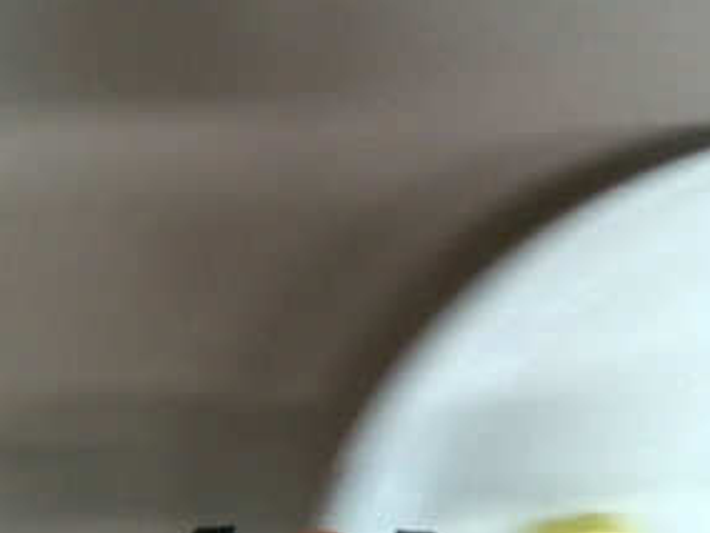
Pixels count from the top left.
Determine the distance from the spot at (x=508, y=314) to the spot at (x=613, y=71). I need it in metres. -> 0.052 metres
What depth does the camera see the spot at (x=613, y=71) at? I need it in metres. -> 0.186 metres
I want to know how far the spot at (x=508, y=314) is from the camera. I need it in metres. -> 0.184 metres
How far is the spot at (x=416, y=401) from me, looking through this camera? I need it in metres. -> 0.180 metres
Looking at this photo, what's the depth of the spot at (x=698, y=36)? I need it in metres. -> 0.185 metres
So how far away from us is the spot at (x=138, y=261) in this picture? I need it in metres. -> 0.190 metres
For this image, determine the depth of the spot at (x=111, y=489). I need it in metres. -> 0.206 metres
